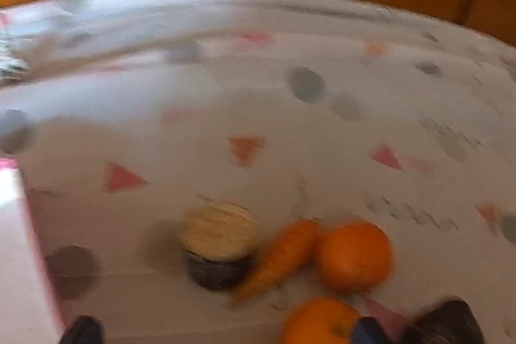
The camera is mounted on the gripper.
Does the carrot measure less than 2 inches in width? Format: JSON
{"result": true}

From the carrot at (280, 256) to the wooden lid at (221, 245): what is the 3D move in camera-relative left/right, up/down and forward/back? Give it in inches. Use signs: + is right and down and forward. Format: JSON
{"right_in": -1.1, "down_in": -0.3, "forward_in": -0.6}

